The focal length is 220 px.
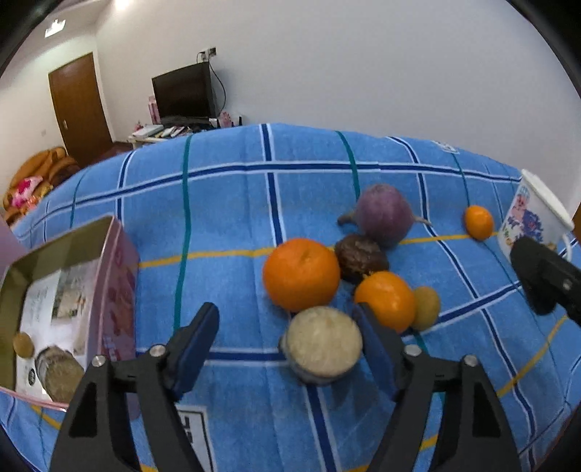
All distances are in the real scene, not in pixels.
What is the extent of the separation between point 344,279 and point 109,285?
0.162m

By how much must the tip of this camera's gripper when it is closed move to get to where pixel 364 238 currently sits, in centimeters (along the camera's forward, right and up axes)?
(2.3, 5.8, 4.2)

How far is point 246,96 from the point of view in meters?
1.212

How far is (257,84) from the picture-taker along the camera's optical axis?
1115 mm

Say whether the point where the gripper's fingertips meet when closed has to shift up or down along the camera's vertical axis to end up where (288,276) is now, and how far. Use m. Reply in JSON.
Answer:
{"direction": "up", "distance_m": 0.019}

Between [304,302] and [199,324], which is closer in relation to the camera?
[199,324]

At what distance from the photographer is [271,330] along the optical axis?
13.0 cm

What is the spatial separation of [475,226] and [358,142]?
16.1cm

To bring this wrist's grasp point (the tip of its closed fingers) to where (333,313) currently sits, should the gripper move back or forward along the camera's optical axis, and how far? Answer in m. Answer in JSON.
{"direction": "back", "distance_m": 0.031}

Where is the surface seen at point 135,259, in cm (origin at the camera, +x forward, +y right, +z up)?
(16.2, -13.0, -0.9)

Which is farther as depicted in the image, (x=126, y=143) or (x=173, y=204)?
(x=126, y=143)

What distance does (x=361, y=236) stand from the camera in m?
0.156

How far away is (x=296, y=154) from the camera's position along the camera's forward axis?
0.192 m

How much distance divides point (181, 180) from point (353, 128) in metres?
1.136

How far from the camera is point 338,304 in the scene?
0.142m

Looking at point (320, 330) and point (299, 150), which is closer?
point (320, 330)

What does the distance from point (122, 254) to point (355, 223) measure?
192 millimetres

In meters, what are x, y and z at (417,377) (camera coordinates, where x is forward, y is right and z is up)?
(0.055, 0.044, -0.043)

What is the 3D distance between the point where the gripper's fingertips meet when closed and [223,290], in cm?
4.6

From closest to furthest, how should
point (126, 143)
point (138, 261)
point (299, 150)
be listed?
point (138, 261) < point (299, 150) < point (126, 143)

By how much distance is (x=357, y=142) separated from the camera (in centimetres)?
20.1

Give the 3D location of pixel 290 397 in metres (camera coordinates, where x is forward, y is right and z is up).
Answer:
(0.102, 0.003, -0.081)

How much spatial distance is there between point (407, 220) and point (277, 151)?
5.02 inches

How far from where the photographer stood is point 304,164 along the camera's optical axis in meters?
0.191

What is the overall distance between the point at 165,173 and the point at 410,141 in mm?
269

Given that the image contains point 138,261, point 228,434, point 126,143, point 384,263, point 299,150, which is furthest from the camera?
point 126,143

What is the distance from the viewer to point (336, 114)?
3.389 feet
